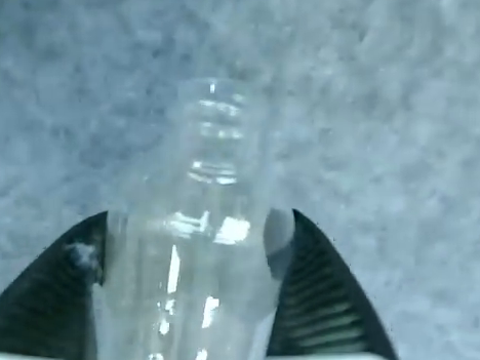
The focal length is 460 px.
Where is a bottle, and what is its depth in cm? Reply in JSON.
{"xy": [191, 288], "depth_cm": 12.6}
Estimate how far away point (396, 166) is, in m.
0.127
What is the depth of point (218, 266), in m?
0.125
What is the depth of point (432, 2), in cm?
11.3
